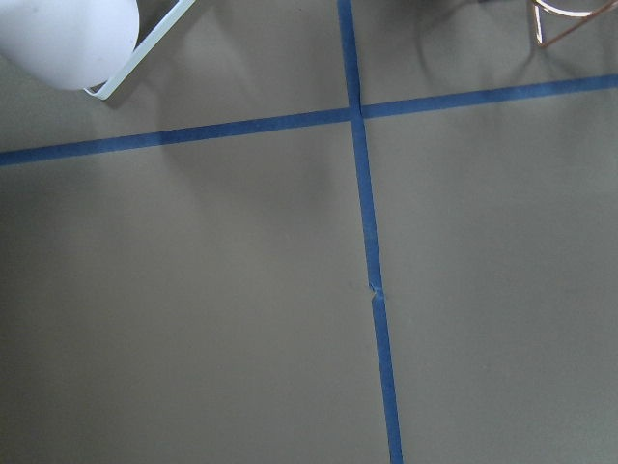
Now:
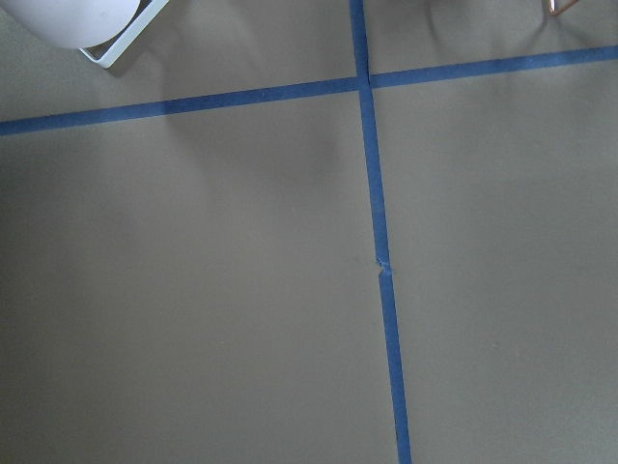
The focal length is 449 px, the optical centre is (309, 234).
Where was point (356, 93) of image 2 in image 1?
[348, 123]
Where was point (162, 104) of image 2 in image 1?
[158, 135]
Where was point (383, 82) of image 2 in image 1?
[375, 113]
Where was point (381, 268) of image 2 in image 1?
[374, 293]
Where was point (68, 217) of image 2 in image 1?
[66, 246]
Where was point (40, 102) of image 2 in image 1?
[38, 134]
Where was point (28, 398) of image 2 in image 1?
[28, 423]
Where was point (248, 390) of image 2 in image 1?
[245, 413]
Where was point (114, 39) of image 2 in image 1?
[111, 72]
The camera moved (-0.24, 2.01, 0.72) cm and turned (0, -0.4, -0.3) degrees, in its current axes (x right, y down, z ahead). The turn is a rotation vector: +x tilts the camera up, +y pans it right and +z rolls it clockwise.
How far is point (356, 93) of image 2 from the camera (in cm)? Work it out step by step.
In image 1: (348, 123)
Lens distortion: small
With the camera's turn undone = (348, 123) rotated by (0, 0.4, 0.3) degrees = (352, 123)
Shift in y = 123 - 93 = 30 px
Pixels from centre = 123 - 234 = -111 px
Depth = (focal length * move down - pixels from centre * move ahead) / shift = (449 * 2.01 - (-111) * 0.72) / 30 = (902.49 - (-79.92)) / 30 = 982.41 / 30 = 32.7 cm
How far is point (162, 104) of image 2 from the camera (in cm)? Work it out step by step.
In image 1: (158, 135)
Lens distortion: small
With the camera's turn undone = (158, 135) rotated by (0, 0.4, 0.3) degrees = (162, 134)
Shift in y = 134 - 104 = 30 px
Pixels from centre = 134 - 234 = -100 px
Depth = (focal length * move down - pixels from centre * move ahead) / shift = (449 * 2.01 - (-100) * 0.72) / 30 = (902.49 - (-72)) / 30 = 974.49 / 30 = 32.5 cm
